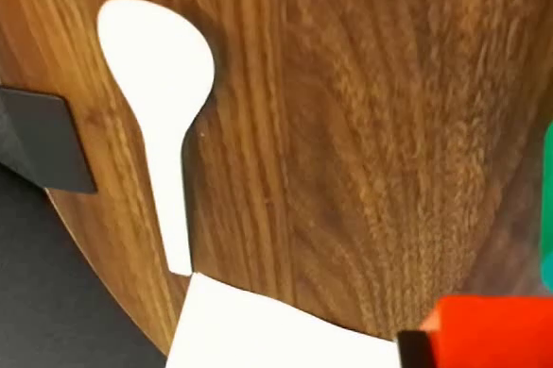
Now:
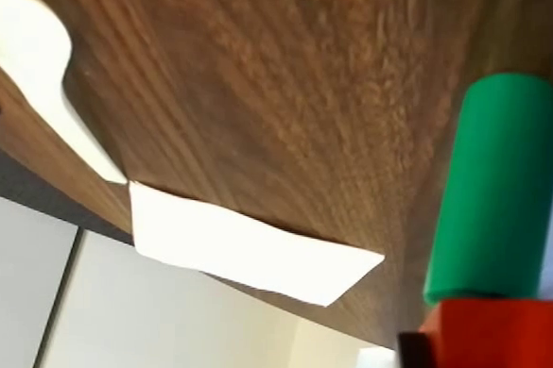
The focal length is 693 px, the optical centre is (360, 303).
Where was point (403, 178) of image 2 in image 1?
[465, 240]
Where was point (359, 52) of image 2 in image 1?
[457, 88]
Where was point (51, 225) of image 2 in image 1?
out of view
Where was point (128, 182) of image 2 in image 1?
[191, 274]
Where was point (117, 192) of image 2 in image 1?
[174, 292]
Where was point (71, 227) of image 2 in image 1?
out of view
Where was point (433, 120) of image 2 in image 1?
[506, 162]
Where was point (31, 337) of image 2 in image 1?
out of view
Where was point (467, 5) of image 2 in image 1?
out of view
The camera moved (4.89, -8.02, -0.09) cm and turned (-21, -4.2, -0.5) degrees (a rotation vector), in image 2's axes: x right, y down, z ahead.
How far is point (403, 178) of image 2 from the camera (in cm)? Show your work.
Match in image 1: (465, 240)
Lens distortion: small
With the camera's turn undone = (465, 240) rotated by (21, 4.2, 0.5) degrees = (535, -40)
Disparity in y = -40 - 178 = -218 px
Pixels from centre = -40 - 303 = -343 px
Depth = (focal length × move down - pixels from centre × move ahead) / disparity = (693 × (-8.02) - (-343) × (-0.09)) / (-218) = (-5557.86 - 30.87) / (-218) = -5588.73 / (-218) = 25.6 cm
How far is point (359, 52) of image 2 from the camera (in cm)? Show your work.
Match in image 1: (457, 88)
Lens distortion: small
With the camera's turn undone = (457, 88) rotated by (21, 4.2, 0.5) degrees = (541, -248)
Disparity in y = -248 - 52 = -300 px
Pixels from centre = -248 - 303 = -551 px
Depth = (focal length × move down - pixels from centre × move ahead) / disparity = (693 × (-8.02) - (-551) × (-0.09)) / (-300) = (-5557.86 - 49.59) / (-300) = -5607.45 / (-300) = 18.7 cm
